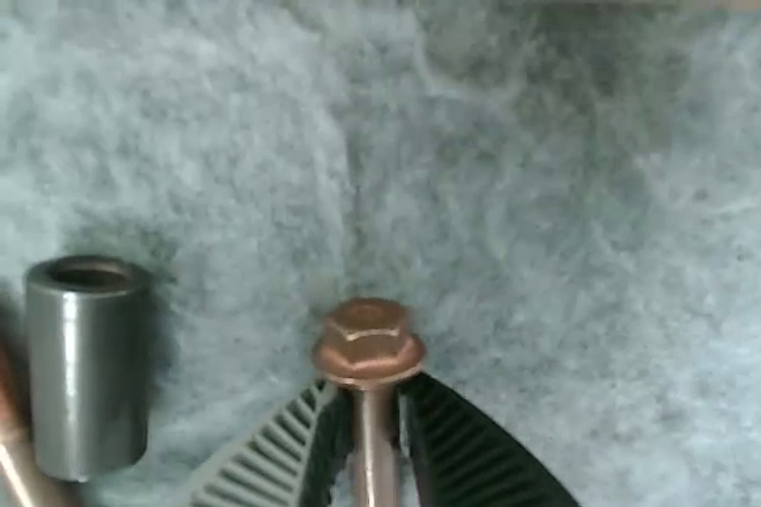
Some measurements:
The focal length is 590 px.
Q1. Check the length of the loose dark sleeve.
(A) 65mm
(B) 19mm
(C) 28mm
(D) 43mm
A1. D

Q2. How far back from the lens is the copper bolt?
(A) 160mm
(B) 109mm
(C) 74mm
(D) 50mm
A2. B

Q3. Measure the copper bolt at (369, 347) to the loose dark sleeve at (86, 361), straight line.
(A) 15mm
(B) 50mm
(C) 28mm
(D) 92mm
A3. B

